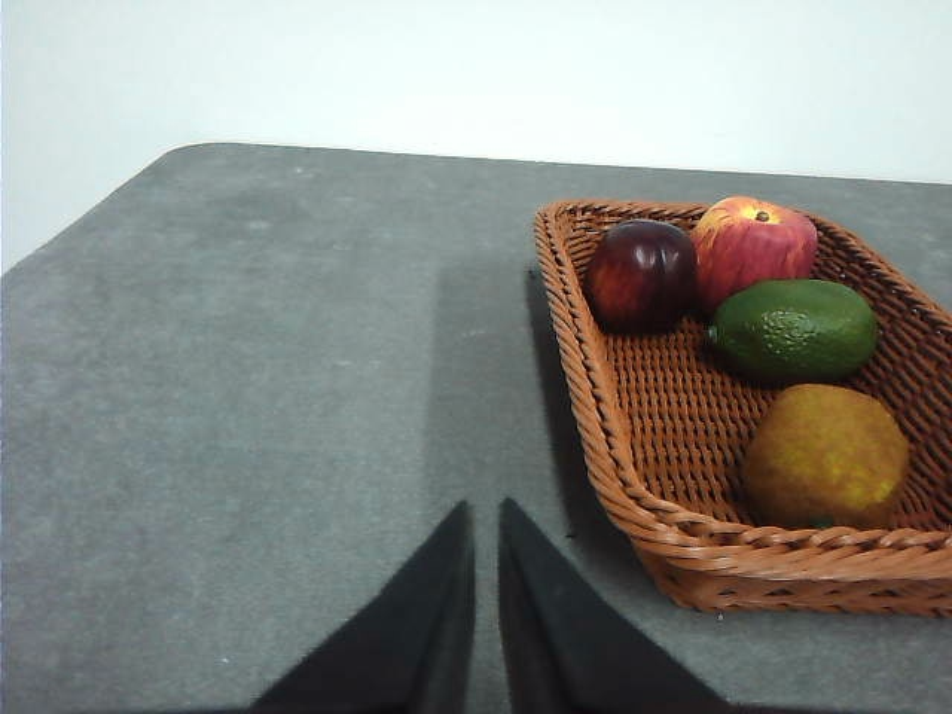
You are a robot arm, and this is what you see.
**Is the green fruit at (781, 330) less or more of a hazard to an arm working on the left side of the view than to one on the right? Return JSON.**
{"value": "less"}

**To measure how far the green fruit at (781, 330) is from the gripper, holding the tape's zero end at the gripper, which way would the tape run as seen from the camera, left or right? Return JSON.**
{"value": "right"}

